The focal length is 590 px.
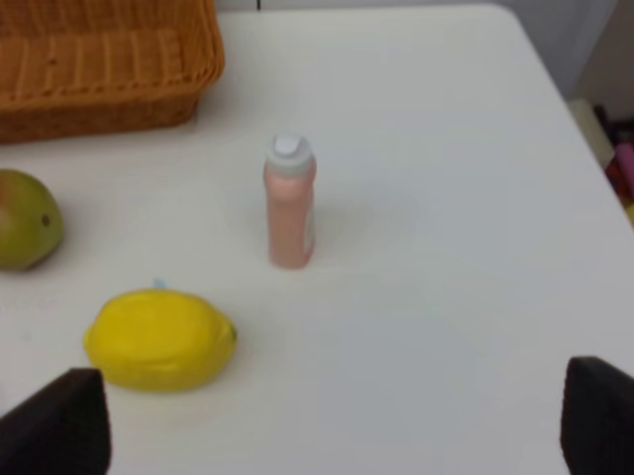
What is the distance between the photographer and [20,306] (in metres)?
0.407

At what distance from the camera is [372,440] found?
0.369m

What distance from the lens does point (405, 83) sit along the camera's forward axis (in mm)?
579

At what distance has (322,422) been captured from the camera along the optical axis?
373 millimetres

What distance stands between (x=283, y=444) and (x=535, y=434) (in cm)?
15.8

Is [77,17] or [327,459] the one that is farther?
[77,17]

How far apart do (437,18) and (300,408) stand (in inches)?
18.02

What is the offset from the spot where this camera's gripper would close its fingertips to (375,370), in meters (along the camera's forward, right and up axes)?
(0.276, 0.034, -0.055)

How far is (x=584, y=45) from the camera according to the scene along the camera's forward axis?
73.4 centimetres

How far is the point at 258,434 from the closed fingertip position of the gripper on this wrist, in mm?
265

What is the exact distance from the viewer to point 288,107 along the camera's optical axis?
54.7 cm

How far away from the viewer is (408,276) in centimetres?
44.3

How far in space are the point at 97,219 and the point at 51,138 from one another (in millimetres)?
95

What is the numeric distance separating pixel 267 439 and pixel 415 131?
0.998 feet

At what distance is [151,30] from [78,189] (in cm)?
21.6

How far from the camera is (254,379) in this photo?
0.387 meters

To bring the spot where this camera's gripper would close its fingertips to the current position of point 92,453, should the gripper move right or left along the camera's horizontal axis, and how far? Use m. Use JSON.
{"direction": "left", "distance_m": 0.046}

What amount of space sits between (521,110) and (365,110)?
0.148m

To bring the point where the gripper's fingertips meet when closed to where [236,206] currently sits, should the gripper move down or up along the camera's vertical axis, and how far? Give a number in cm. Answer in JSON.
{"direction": "up", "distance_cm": 5.8}

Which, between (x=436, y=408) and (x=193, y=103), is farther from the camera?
(x=193, y=103)

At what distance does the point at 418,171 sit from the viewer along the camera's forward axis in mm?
508

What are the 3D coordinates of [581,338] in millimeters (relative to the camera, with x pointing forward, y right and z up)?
(422, 185, -69)

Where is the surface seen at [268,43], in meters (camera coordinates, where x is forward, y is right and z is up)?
(0.604, -0.049, 0.199)

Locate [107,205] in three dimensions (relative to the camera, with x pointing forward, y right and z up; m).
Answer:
(0.464, -0.162, 0.027)

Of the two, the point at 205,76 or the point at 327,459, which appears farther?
the point at 205,76
